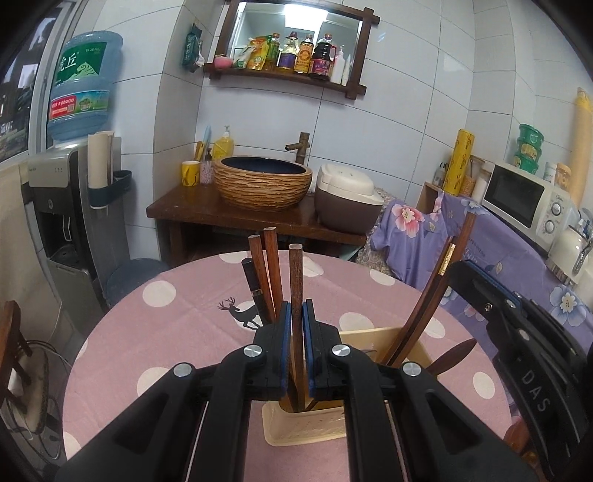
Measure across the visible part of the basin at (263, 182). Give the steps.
Physical span: about 34.3 cm
Edges: (213, 178), (308, 189)
Span in the image = sqrt((308 - 213)^2 + (189 - 178)^2) = 96 px
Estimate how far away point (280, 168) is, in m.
0.948
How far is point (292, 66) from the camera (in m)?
0.765
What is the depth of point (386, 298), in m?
0.484
